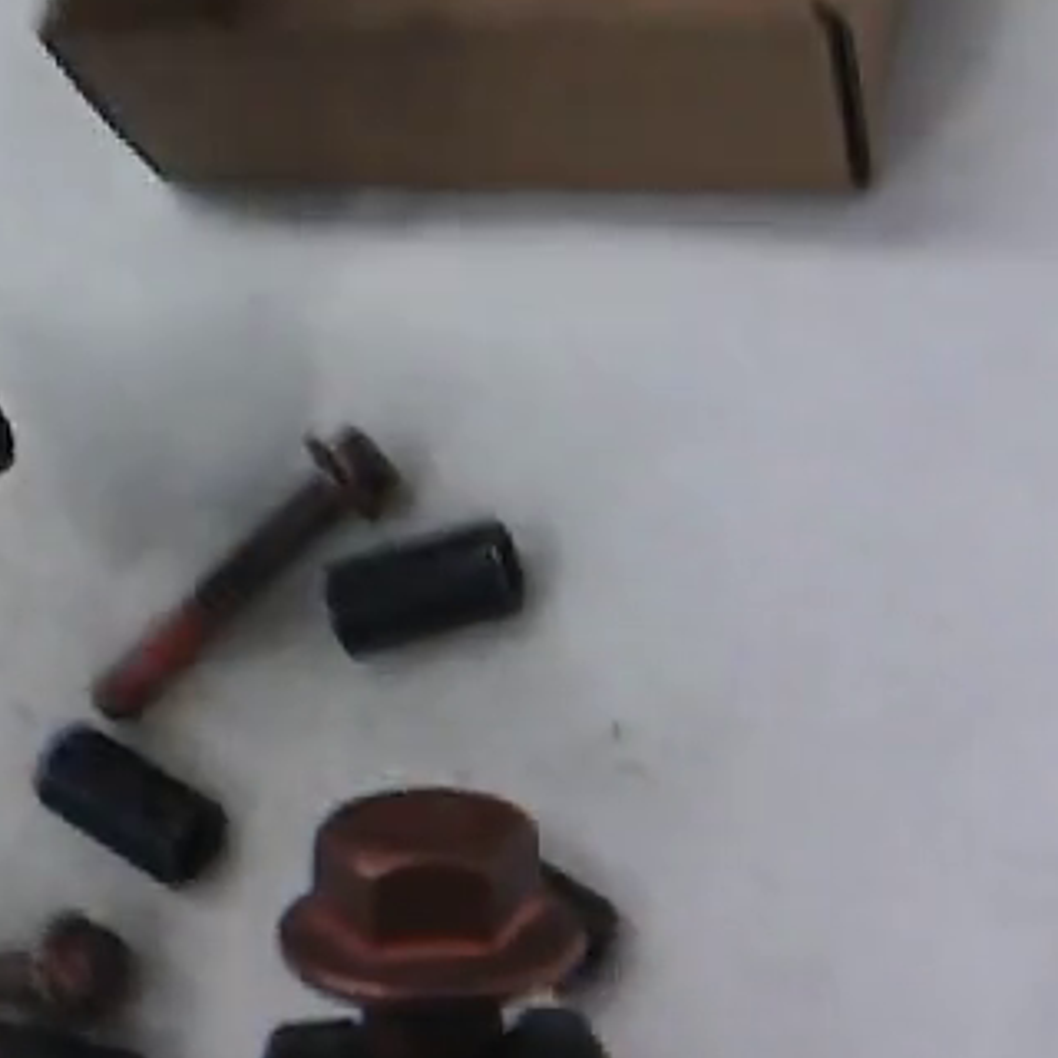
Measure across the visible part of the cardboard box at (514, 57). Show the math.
Actual span ≈ 15.4 cm
Endpoints: (57, 57), (891, 57)
Apparent span = 891 - 57 = 834 px
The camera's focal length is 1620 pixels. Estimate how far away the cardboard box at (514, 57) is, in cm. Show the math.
Distance from the camera = focal length · actual span / apparent span = 1620 · 15.4 / 834 = 29.9 cm
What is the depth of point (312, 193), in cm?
33.5
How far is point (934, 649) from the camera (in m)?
0.27
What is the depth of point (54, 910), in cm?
31.4
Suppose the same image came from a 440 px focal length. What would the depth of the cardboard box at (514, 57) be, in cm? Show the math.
Distance from the camera = focal length · actual span / apparent span = 440 · 15.4 / 834 = 8.1 cm
